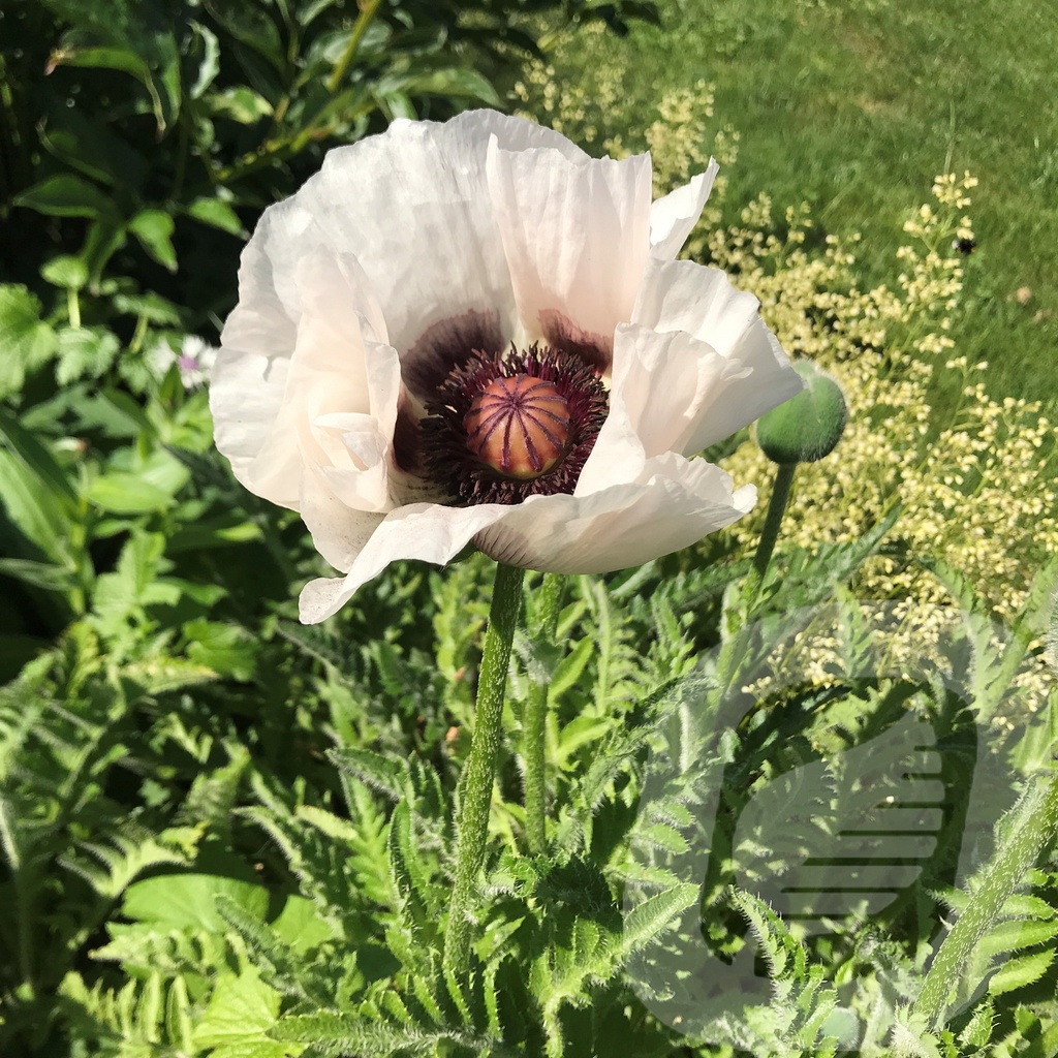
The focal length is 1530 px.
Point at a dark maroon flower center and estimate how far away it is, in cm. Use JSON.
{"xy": [512, 427], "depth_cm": 32.7}
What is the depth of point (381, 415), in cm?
29.9
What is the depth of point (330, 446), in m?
0.301
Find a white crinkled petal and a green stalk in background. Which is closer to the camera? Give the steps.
White crinkled petal: pixel (552, 528), depth ≈ 28.4 cm
Green stalk in background: pixel (539, 717), depth ≈ 40.7 cm
Compare the depths: 28.4 < 40.7
Closer to the camera: white crinkled petal
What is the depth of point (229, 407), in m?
0.314
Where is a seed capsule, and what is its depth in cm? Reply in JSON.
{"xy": [519, 427], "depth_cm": 32.8}
